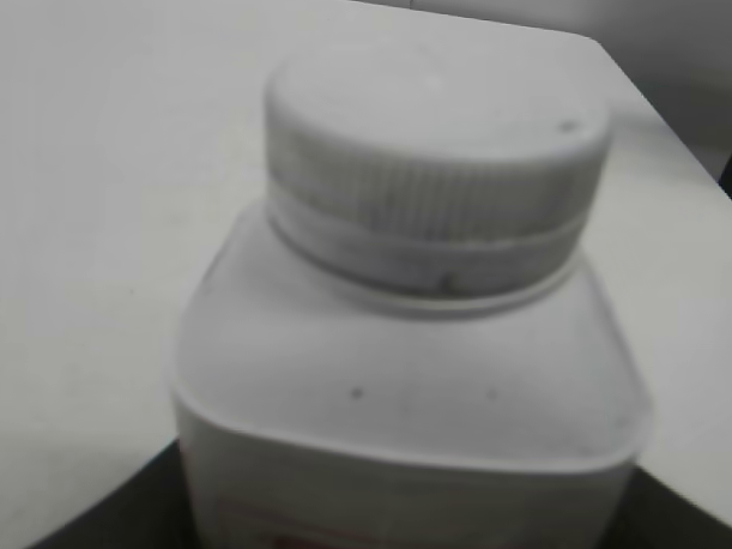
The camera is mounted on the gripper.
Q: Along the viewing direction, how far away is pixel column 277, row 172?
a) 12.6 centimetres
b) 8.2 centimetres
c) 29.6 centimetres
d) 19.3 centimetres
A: c) 29.6 centimetres
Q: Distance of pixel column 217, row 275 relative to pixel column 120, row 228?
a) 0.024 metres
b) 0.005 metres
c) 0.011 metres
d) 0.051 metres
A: d) 0.051 metres
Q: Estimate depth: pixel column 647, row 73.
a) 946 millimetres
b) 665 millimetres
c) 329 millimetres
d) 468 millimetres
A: b) 665 millimetres
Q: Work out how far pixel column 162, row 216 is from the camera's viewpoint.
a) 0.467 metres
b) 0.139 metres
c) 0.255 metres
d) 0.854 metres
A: c) 0.255 metres
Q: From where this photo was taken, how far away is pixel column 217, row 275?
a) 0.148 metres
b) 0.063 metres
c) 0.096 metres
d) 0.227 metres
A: d) 0.227 metres
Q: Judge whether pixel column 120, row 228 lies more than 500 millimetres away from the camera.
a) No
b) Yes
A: a) No
